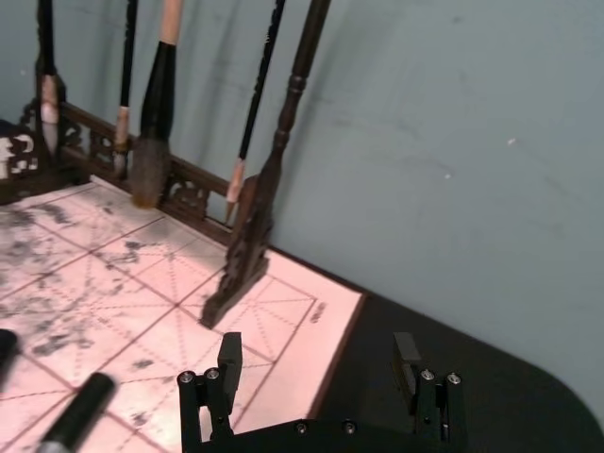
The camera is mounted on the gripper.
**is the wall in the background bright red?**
no, the wall is a dull blue-grey.

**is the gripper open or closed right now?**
it's open

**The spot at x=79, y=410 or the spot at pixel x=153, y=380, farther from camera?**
the spot at pixel x=153, y=380

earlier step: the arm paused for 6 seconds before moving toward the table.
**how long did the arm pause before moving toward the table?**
it paused for 6 seconds.

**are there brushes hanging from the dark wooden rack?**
yes, several brushes are hanging from it.

